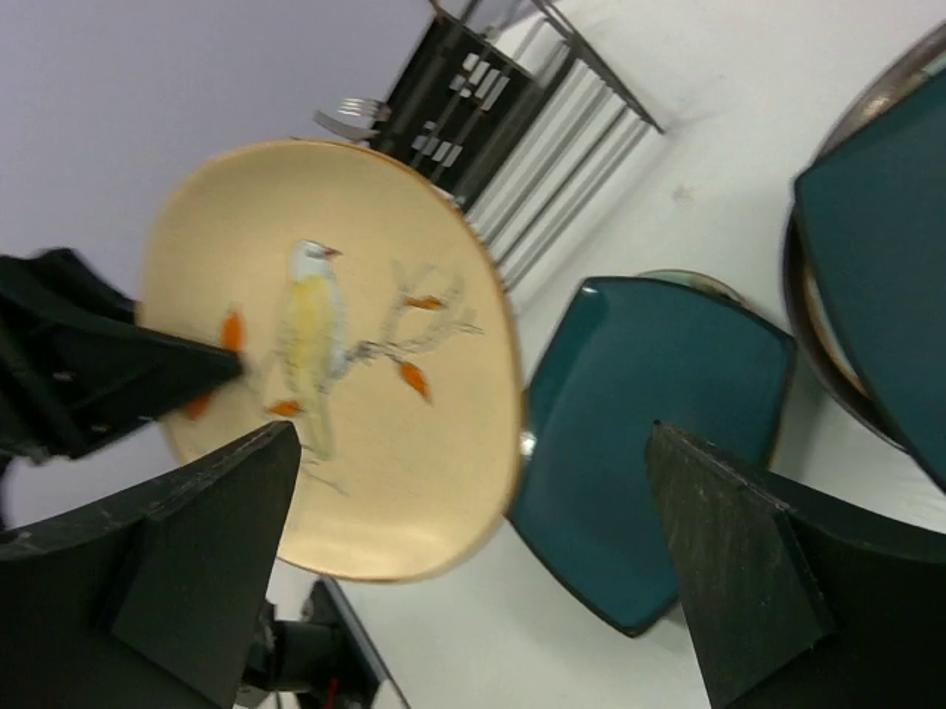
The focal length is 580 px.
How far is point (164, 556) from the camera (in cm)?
8.6
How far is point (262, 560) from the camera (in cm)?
12.5
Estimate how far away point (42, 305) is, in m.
0.26
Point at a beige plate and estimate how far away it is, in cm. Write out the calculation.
Position in the image: (311, 257)
Edge pixels: (283, 142), (386, 579)
Span in the image = √((386 - 283)² + (579 - 142)²) = 449 px
Actual span ≈ 18.7 cm
Depth = focal length · actual span / span in the image = 580 · 18.7 / 449 = 24.2 cm
